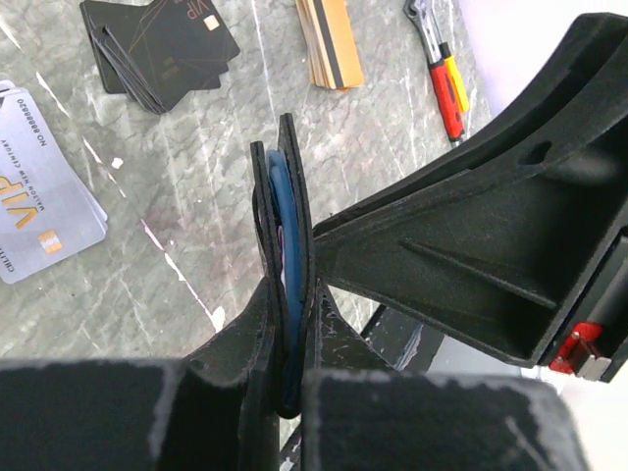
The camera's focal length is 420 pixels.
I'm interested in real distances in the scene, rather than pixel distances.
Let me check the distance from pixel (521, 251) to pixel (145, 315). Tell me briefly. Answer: About 9.0 inches, straight-line.
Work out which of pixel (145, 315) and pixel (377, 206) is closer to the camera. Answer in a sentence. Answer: Pretty sure it's pixel (377, 206).
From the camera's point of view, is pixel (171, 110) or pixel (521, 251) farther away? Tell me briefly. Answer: Pixel (171, 110), I'd say.
